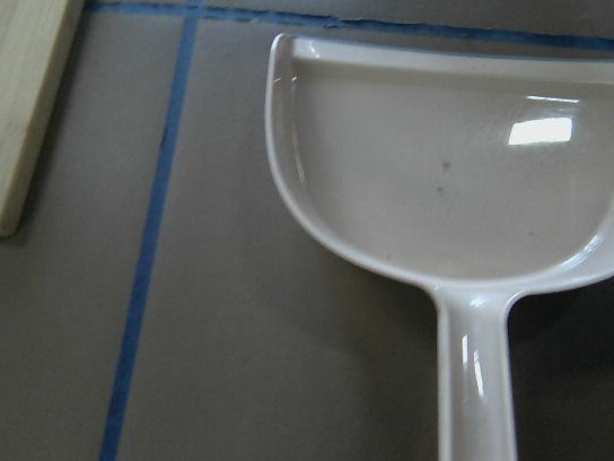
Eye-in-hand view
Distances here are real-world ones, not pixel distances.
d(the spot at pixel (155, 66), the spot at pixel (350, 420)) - 25.9 cm
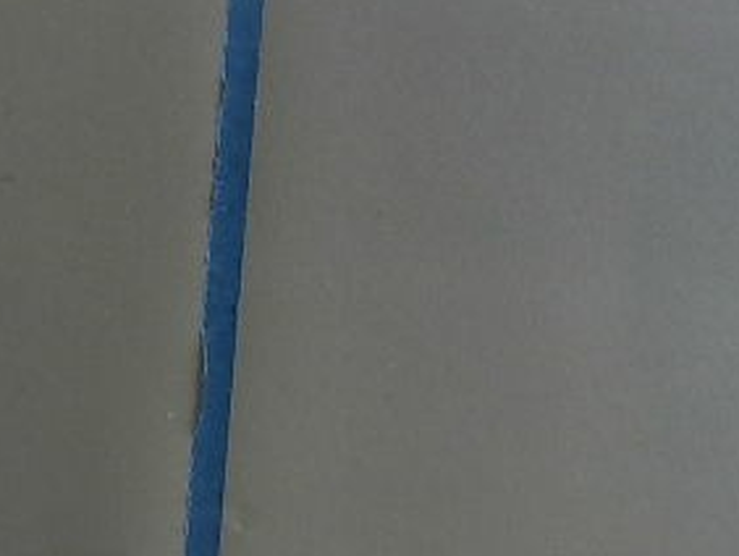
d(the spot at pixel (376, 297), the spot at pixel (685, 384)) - 9.1 cm
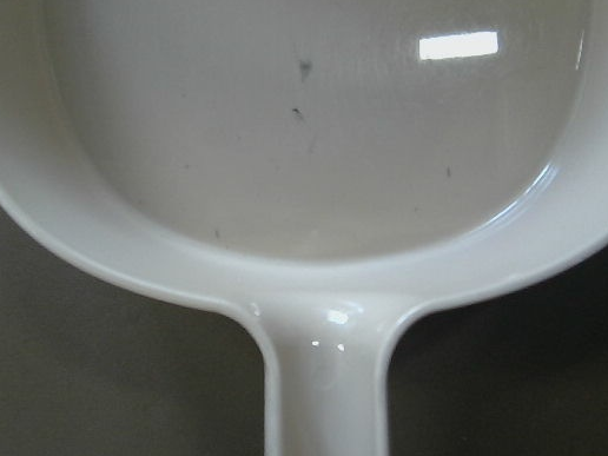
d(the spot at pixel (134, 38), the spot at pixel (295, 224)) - 9.1 cm
